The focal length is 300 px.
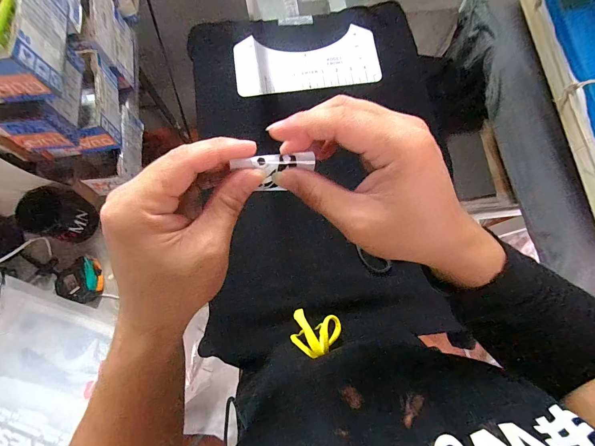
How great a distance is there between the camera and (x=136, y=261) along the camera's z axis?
0.165m

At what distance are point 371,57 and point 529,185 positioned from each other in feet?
1.159

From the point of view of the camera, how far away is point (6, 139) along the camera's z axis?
1.408 feet

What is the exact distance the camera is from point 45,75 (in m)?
0.375

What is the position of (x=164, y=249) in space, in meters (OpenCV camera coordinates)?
(-0.073, 0.015, 0.167)

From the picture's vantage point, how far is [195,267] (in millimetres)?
174

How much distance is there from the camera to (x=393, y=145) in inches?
6.29

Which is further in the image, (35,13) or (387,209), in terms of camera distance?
(35,13)

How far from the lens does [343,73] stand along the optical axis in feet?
1.774

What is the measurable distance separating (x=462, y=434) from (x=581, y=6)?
568 millimetres

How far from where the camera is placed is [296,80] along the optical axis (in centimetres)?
53.7

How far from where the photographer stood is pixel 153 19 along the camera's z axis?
0.748 meters

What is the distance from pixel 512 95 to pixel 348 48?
0.998 feet

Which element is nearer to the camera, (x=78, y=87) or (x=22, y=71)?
(x=22, y=71)

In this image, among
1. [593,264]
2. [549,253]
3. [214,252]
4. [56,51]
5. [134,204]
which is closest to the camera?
[134,204]

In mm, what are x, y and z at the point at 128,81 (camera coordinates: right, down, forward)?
(-367, -307, 660)

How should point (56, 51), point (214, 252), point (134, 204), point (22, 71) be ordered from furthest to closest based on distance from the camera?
point (56, 51)
point (22, 71)
point (214, 252)
point (134, 204)

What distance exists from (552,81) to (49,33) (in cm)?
69.8

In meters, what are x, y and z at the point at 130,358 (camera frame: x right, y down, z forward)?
(-0.101, 0.082, 0.184)

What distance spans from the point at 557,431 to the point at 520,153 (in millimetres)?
493

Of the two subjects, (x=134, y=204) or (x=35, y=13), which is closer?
(x=134, y=204)

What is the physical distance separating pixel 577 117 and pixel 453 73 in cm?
25.2

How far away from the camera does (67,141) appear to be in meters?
0.455
